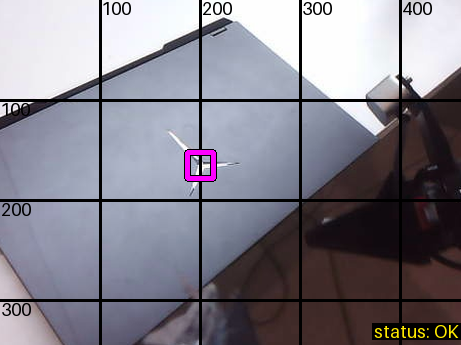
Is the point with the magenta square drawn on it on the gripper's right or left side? left
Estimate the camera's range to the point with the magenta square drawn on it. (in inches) 18
